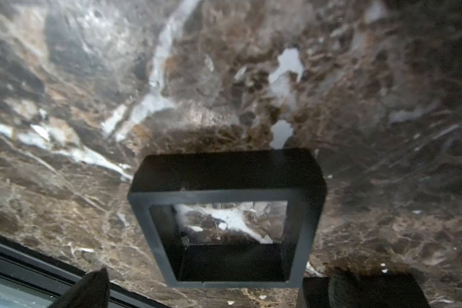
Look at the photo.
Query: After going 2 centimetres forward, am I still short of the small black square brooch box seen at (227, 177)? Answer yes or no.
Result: No
